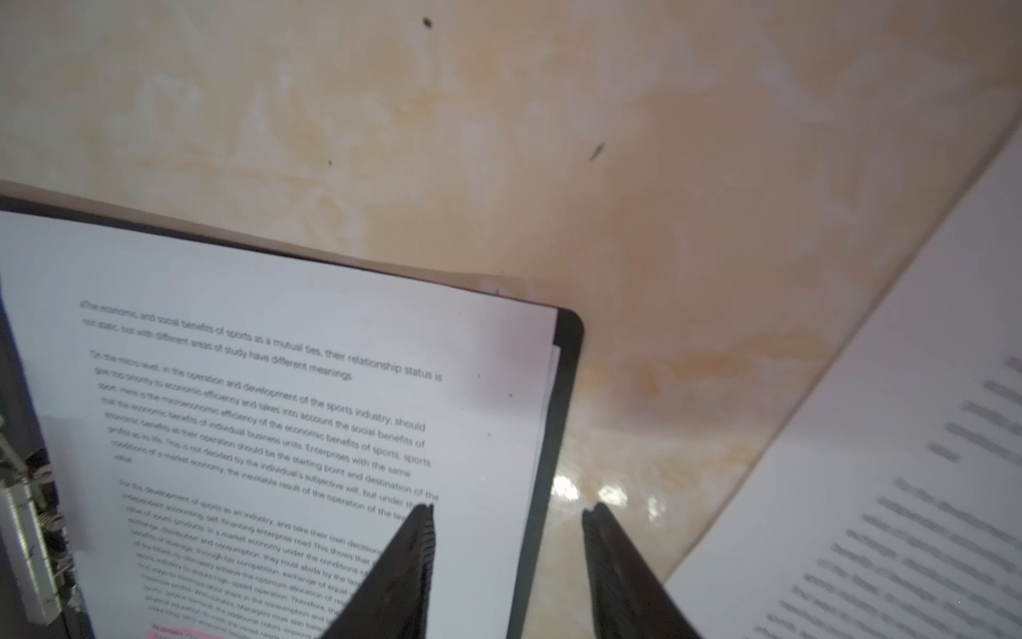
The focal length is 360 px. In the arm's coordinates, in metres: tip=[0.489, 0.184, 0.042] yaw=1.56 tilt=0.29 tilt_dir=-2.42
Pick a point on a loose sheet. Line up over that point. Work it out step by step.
Loose sheet: pixel (885, 442)
Where the gripper would land: (519, 457)
Error right in the picture ~ 0.102 m
Error up in the picture ~ 0.018 m
Picture right, in the arm's axes = (cos(yaw), sin(yaw)) = (cos(1.56), sin(1.56)) = (0.011, 1.000)
Picture up, in the arm's axes = (-sin(yaw), cos(yaw)) = (-1.000, 0.011)
Move = error right * picture right + error up * picture up = 0.102 * (0.011, 1.000) + 0.018 * (-1.000, 0.011) = (-0.017, 0.102) m
Target = tip + move = (0.489, 0.184) + (-0.017, 0.102) = (0.472, 0.286) m
Distance to move = sqrt((-0.017)**2 + 0.102**2) = 0.103 m
Lined up before the move (within 0.02 m)? 0.103 >= 0.02, so no
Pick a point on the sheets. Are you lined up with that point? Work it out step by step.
Sheets: pixel (277, 359)
Where the gripper would land: (519, 457)
Error right in the picture ~ -0.087 m
Error up in the picture ~ 0.028 m
Picture right, in the arm's axes = (cos(yaw), sin(yaw)) = (cos(1.56), sin(1.56)) = (0.011, 1.000)
Picture up, in the arm's axes = (-sin(yaw), cos(yaw)) = (-1.000, 0.011)
Move = error right * picture right + error up * picture up = -0.087 * (0.011, 1.000) + 0.028 * (-1.000, 0.011) = (-0.029, -0.087) m
Target = tip + move = (0.489, 0.184) + (-0.029, -0.087) = (0.460, 0.097) m
Distance to move = sqrt((-0.029)**2 + (-0.087)**2) = 0.092 m
Lined up (within 0.02 m)? 0.092 >= 0.02, so no
